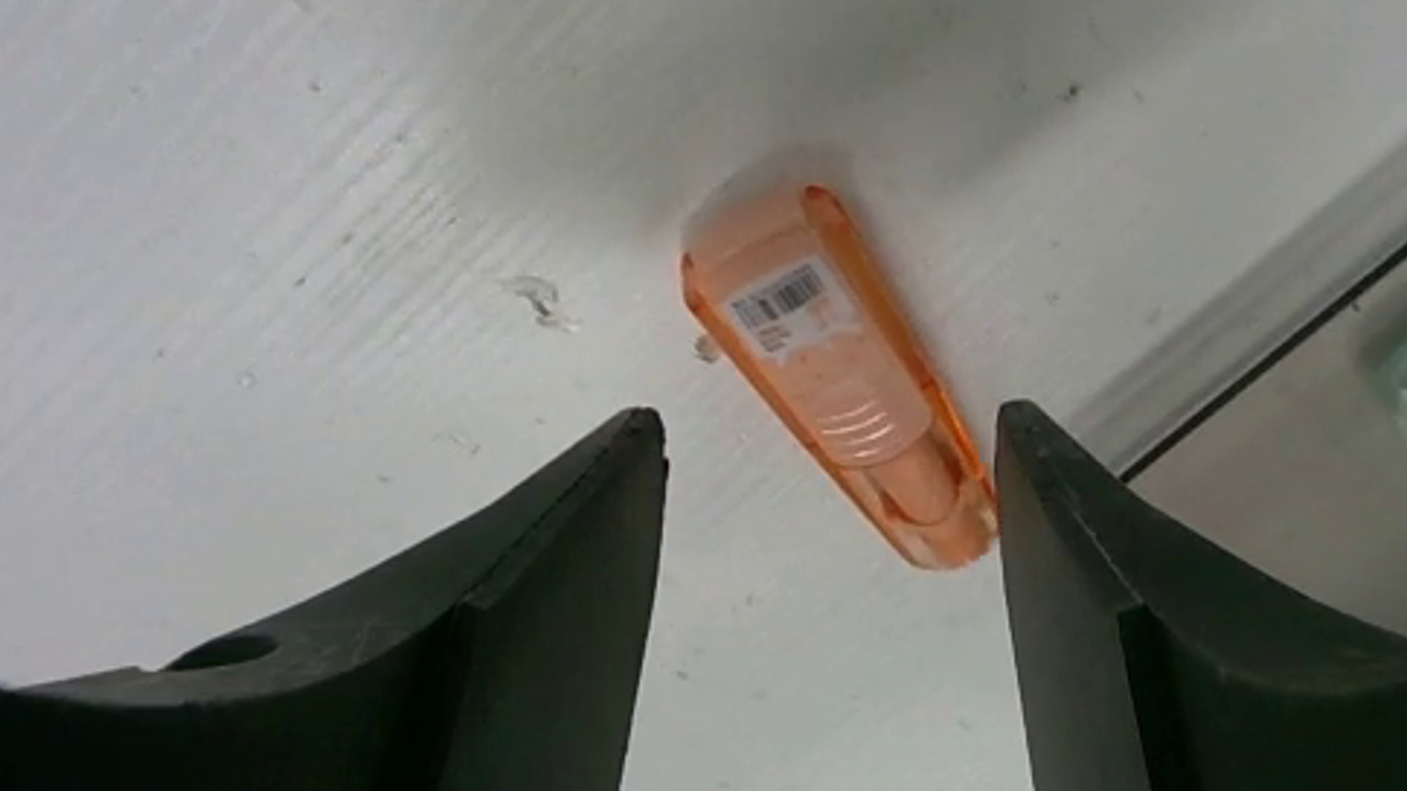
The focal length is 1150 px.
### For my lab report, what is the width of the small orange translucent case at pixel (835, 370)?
About 2.5 cm.

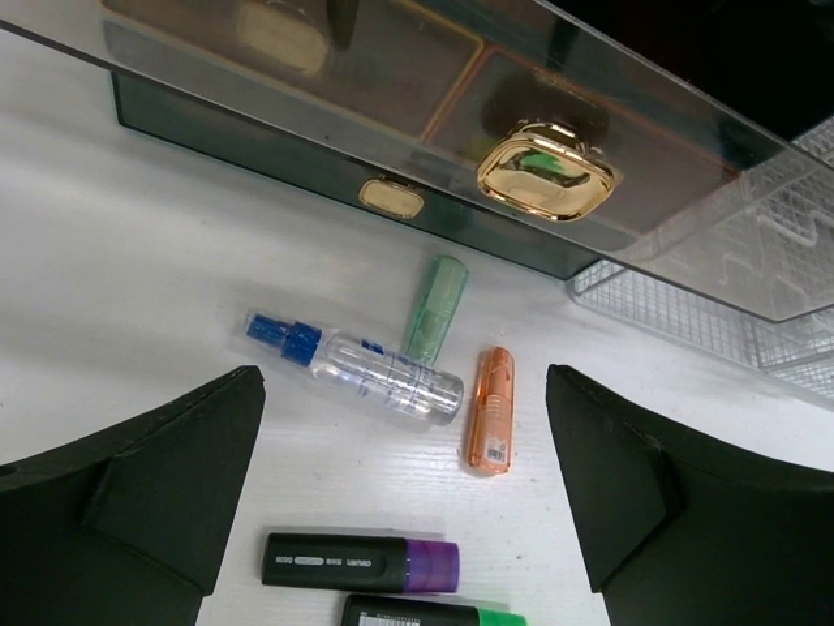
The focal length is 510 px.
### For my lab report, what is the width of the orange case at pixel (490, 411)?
About 2.8 cm.

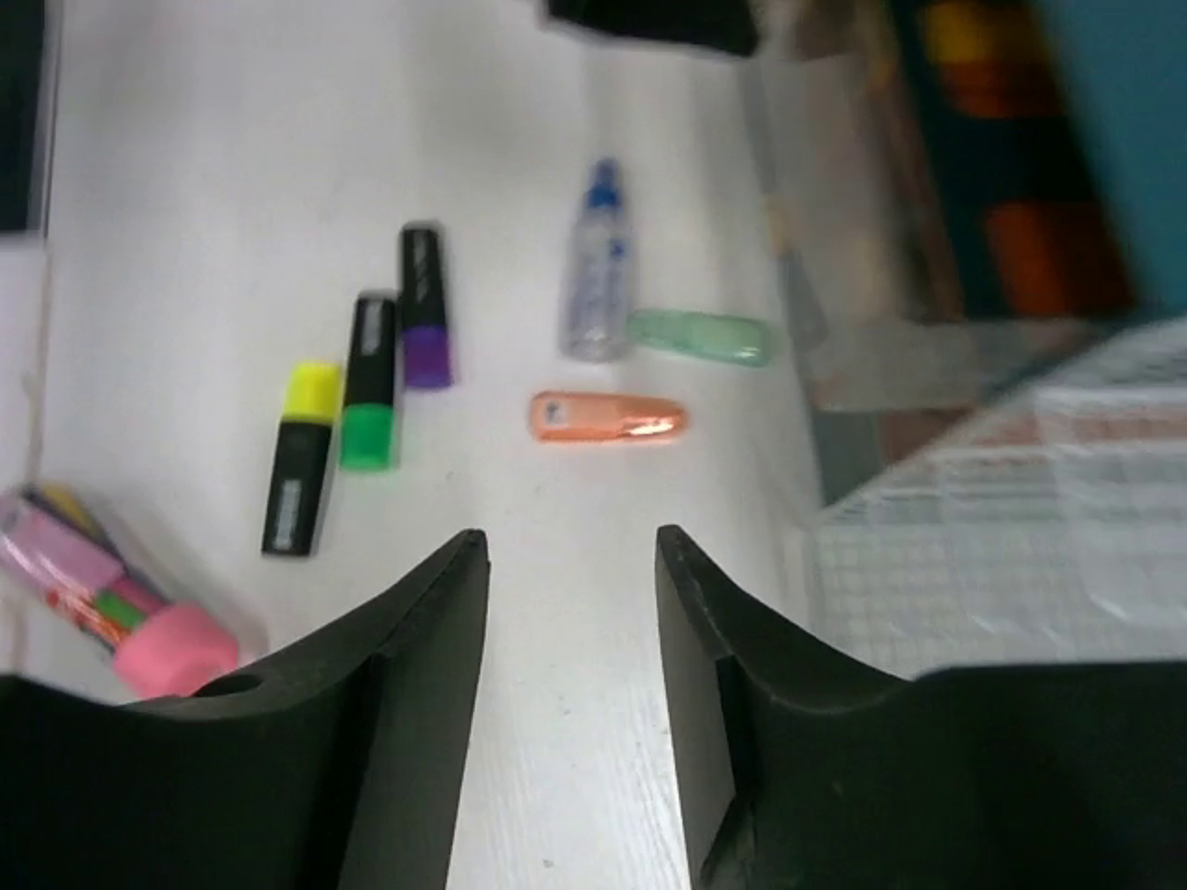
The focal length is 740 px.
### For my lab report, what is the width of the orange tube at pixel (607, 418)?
About 2.7 cm.

